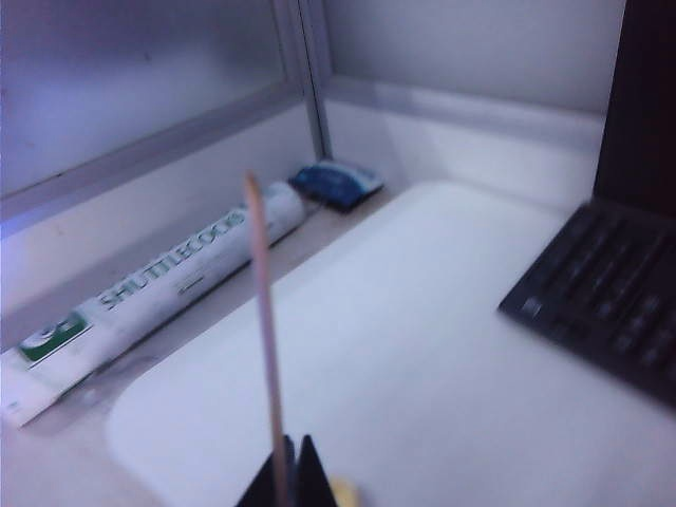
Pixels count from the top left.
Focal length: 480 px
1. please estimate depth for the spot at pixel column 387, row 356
420mm
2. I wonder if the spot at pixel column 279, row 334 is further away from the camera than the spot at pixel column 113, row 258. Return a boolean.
false
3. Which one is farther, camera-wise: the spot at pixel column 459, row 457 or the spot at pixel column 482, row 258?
the spot at pixel column 482, row 258
